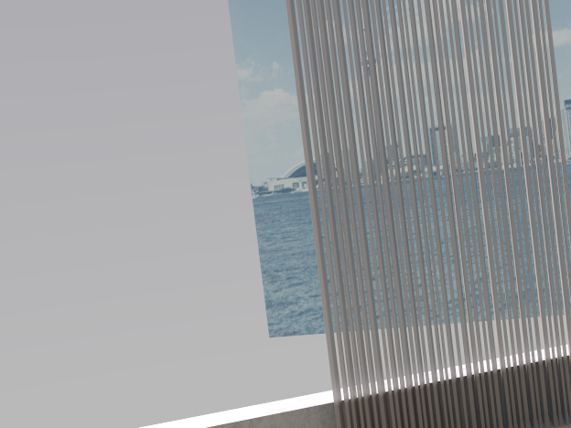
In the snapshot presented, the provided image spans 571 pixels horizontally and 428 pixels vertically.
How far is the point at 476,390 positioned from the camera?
10.5ft

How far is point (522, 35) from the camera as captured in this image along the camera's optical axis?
3.25 m

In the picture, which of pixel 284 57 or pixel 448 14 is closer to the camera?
pixel 448 14

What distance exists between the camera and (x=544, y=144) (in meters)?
31.0

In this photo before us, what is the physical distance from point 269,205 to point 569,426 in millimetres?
31238

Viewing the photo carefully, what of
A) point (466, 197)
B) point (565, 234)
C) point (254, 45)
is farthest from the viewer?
point (254, 45)

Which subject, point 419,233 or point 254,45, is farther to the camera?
point 254,45

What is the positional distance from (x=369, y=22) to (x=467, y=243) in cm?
94

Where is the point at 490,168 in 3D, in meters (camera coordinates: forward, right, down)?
(31.68, 8.10, -1.80)

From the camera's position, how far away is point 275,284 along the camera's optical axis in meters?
34.5

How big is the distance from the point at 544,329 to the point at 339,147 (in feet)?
3.71

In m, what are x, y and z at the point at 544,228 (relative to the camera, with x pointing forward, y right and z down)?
(3.27, 1.06, 0.06)

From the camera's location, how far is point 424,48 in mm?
3124

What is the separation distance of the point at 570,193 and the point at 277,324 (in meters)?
13.2

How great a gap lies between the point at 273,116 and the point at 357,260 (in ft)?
103

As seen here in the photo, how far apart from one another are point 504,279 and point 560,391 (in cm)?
58

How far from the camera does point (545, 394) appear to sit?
127 inches

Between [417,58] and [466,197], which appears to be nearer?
[417,58]

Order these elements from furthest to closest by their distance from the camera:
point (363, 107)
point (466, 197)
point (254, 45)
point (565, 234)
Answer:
point (254, 45)
point (466, 197)
point (565, 234)
point (363, 107)

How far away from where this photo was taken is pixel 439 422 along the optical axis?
3131mm

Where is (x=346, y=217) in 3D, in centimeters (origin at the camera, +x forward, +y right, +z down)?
(306, 23, 1)

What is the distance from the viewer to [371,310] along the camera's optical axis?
307 cm

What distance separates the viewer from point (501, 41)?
31274mm
